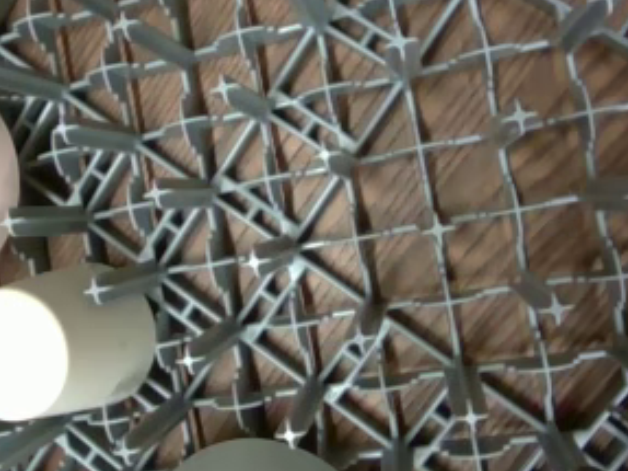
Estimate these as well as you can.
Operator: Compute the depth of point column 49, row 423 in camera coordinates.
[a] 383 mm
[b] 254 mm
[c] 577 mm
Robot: [a] 383 mm
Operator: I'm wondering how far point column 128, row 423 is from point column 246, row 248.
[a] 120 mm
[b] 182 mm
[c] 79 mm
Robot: [a] 120 mm
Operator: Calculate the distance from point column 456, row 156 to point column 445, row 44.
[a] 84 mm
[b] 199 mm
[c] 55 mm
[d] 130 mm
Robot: [c] 55 mm
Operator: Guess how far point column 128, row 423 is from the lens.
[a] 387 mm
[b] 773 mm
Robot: [a] 387 mm
